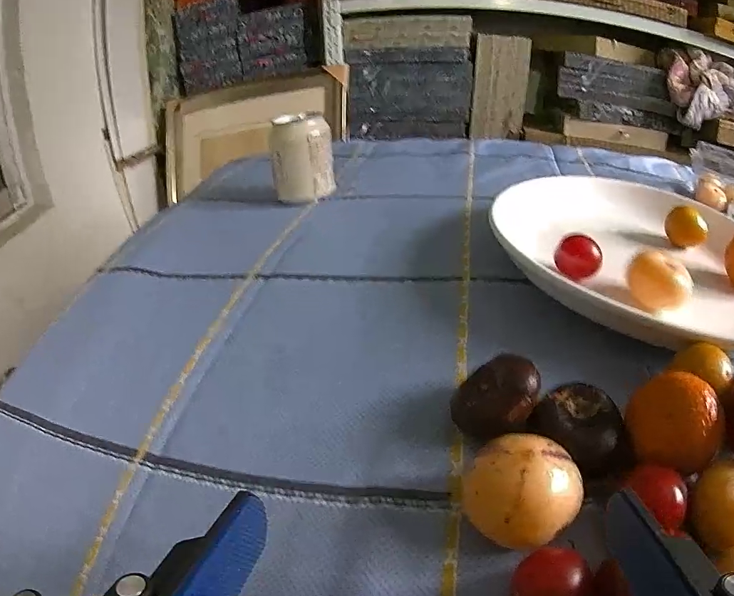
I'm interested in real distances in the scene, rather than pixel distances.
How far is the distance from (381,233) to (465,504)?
265 millimetres

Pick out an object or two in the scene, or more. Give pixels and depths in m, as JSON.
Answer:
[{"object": "blue tablecloth", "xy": [293, 350], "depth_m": 0.251}, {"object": "white plate", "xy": [578, 201], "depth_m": 0.362}, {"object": "red tomato", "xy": [551, 584], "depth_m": 0.105}]

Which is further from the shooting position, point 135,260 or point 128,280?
point 135,260

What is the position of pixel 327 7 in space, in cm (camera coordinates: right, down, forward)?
(-16.3, -93.1, 117.1)

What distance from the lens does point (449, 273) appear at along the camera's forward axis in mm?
305

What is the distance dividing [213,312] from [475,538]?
22.7 cm

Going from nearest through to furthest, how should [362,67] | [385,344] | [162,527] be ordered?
[162,527]
[385,344]
[362,67]

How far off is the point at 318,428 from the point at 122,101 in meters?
1.505

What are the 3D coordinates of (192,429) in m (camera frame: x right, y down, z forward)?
(-0.092, 0.063, 0.208)

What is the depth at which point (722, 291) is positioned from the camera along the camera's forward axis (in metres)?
0.253

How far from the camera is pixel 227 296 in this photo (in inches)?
12.18

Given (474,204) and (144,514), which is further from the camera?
(474,204)

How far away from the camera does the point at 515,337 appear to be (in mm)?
239

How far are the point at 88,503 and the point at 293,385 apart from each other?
13.0 cm

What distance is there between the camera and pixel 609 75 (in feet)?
3.576

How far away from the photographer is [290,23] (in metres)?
1.275

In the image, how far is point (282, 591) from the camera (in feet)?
0.438

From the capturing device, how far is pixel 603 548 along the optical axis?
0.422ft
